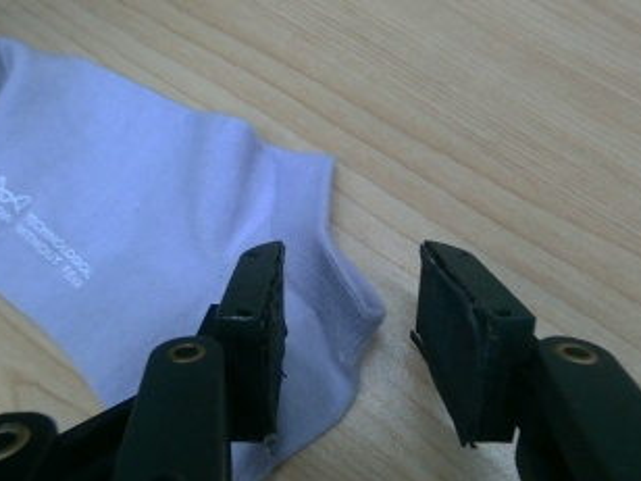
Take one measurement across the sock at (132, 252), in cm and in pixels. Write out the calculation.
Actual size ≈ 8.3 cm
Edge pixels: (50, 335), (254, 133)
Size in pixels = √((254 − 50)² + (335 − 133)²) = 287 px
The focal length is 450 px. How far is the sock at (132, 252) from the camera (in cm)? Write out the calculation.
Depth = focal length × actual size / size in pixels = 450 × 8.3 / 287 = 13.0 cm
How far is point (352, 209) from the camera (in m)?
0.136
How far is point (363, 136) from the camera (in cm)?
14.7
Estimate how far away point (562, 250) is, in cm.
12.5
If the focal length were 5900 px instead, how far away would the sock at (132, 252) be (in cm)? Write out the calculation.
Depth = focal length × actual size / size in pixels = 5900 × 8.3 / 287 = 170.6 cm
